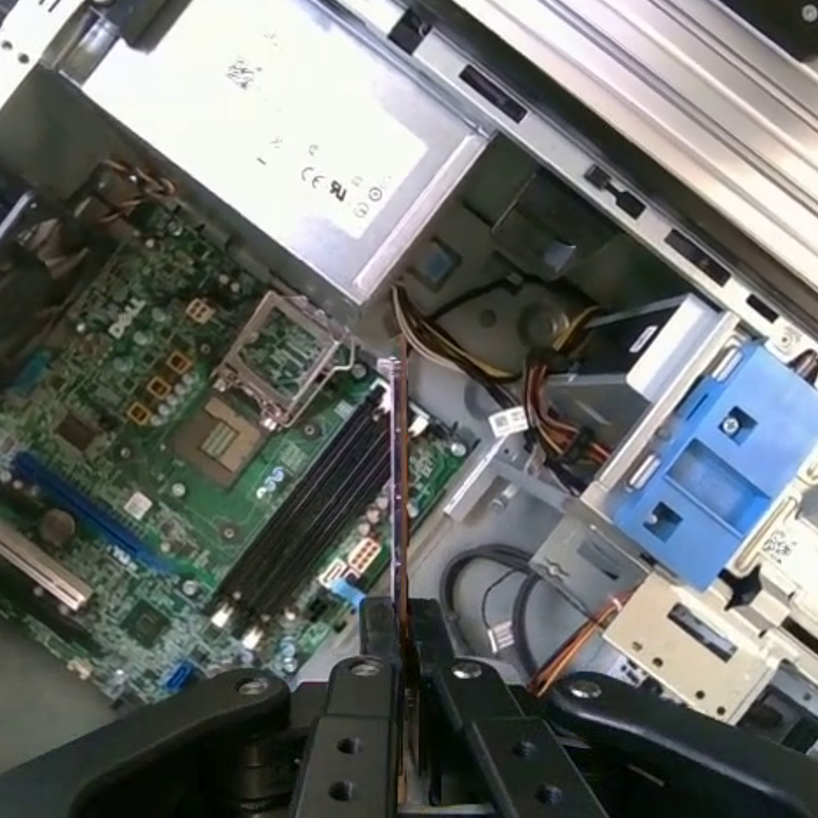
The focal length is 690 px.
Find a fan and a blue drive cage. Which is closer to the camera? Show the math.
Fan: pixel (799, 14), depth ≈ 39.1 cm
Blue drive cage: pixel (749, 426), depth ≈ 24.5 cm
Compare the depths: 24.5 < 39.1
Closer: blue drive cage
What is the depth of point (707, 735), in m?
0.094
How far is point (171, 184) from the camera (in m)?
0.323
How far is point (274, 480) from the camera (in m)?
0.390
